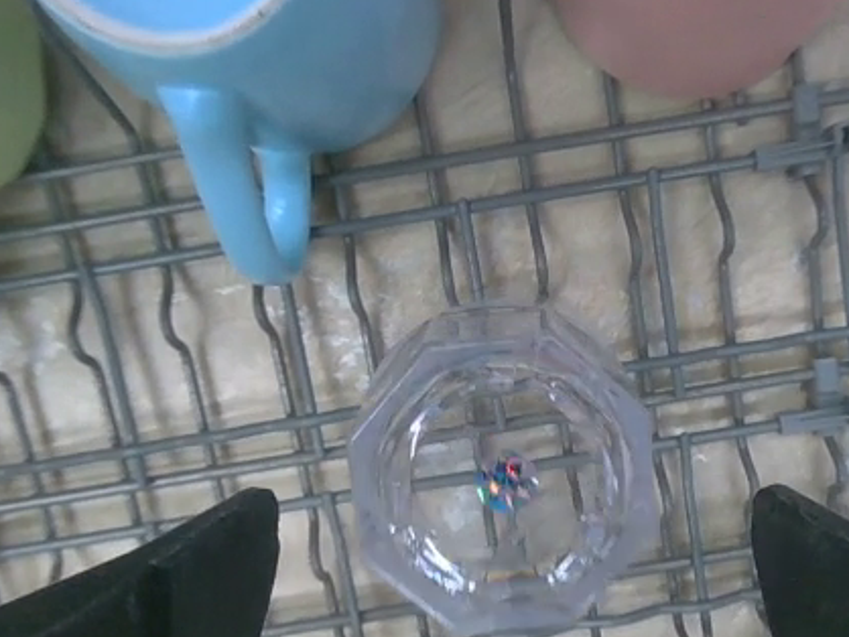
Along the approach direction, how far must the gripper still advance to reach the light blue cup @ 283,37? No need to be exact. About 6 centimeters.
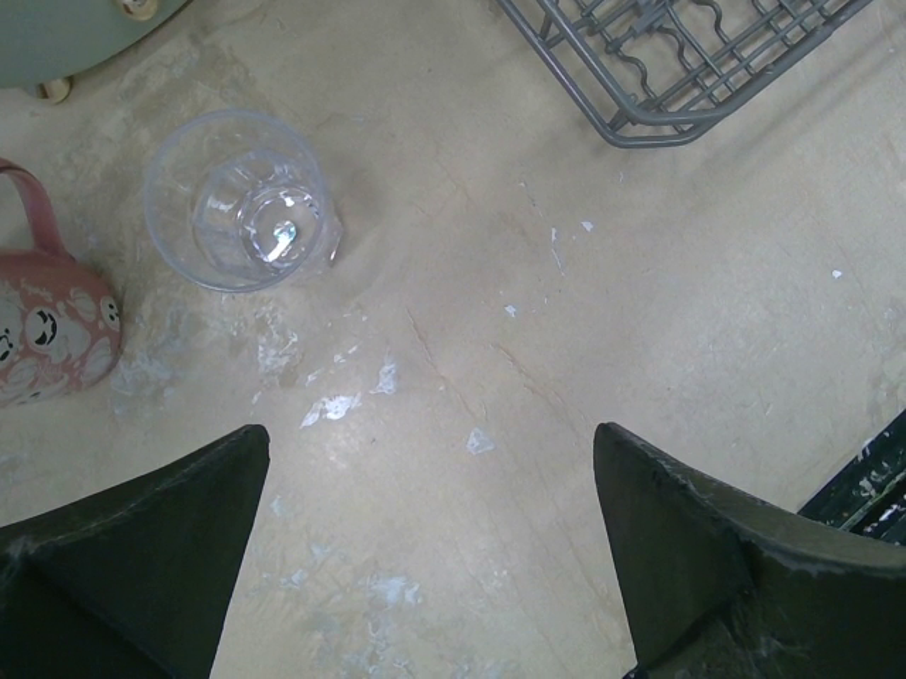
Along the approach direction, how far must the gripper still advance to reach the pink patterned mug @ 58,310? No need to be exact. About 12 centimeters.
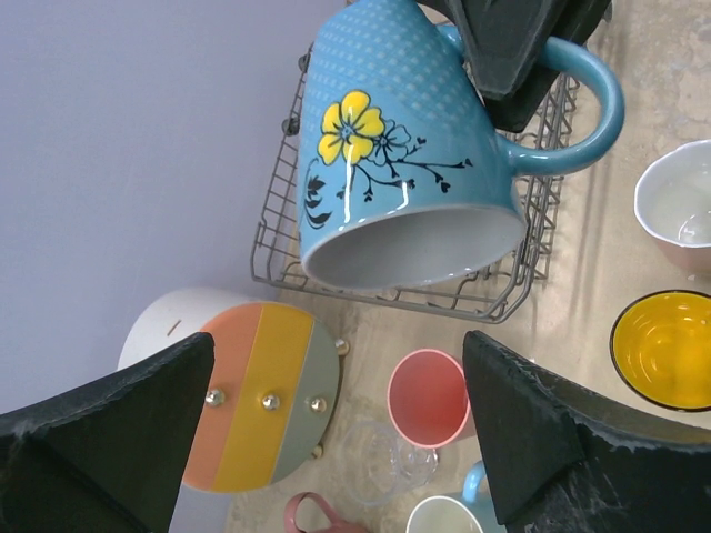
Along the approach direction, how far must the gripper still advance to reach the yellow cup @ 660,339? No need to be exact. About 13 centimeters.
